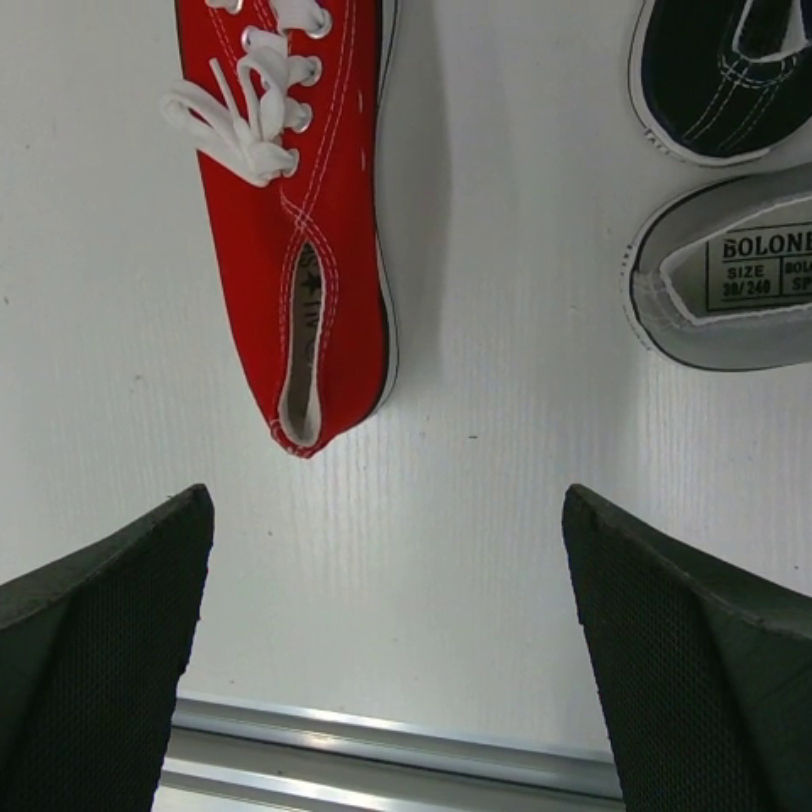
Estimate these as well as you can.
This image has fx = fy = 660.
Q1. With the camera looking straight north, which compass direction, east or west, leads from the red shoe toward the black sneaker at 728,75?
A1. East

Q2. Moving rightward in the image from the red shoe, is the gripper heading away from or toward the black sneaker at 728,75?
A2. Toward

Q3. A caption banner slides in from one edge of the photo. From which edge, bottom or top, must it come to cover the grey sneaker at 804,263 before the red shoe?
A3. Bottom

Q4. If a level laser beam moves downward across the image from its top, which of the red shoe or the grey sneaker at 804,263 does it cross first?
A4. The red shoe

